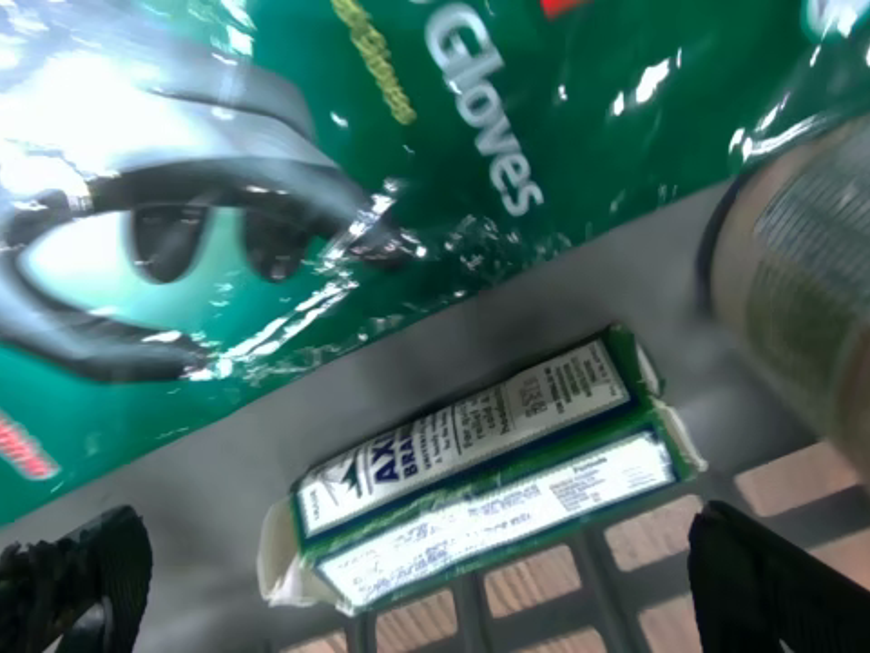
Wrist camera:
Quick check: fingertips to the green packet at pixel (483, 479), along the approach axis, how far? Report lengths in millimetres. -> about 30 mm
how far left or right do the fingers have to go to be in line with the green packet at pixel (483, 479)
Report lengths in millimetres. -> right 14 mm
